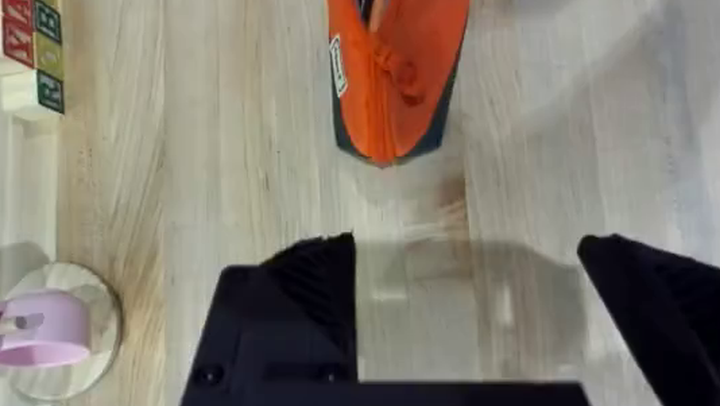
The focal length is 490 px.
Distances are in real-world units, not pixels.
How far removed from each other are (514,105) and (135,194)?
11.60 inches

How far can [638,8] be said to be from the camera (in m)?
0.355

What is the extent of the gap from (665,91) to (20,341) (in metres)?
0.442

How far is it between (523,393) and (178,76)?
37.6cm

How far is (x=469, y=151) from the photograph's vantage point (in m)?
0.355

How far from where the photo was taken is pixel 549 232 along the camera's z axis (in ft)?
1.118

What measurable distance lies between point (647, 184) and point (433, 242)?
0.151 m

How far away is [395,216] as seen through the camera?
0.355 m

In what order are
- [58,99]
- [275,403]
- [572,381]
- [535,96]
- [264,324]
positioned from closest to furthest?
[275,403], [264,324], [572,381], [535,96], [58,99]

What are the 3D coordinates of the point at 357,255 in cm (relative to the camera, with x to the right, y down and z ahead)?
(-0.1, 3.8, 35.4)

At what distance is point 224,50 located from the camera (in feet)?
1.278

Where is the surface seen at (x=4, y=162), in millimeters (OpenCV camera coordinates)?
(-291, -33, 400)

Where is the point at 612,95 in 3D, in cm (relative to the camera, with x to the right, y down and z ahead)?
(17.8, -7.6, 34.9)

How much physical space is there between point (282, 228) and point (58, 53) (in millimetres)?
239

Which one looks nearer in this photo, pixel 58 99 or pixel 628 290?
pixel 628 290

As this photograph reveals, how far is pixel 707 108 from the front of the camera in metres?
0.340

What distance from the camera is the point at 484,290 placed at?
34.1cm

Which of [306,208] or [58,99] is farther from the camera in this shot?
[58,99]

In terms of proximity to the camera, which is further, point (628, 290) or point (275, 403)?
point (628, 290)

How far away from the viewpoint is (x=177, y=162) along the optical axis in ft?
1.252

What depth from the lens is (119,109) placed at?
39.4cm

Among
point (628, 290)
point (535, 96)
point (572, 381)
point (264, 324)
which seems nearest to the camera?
point (264, 324)

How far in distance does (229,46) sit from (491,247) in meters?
0.253
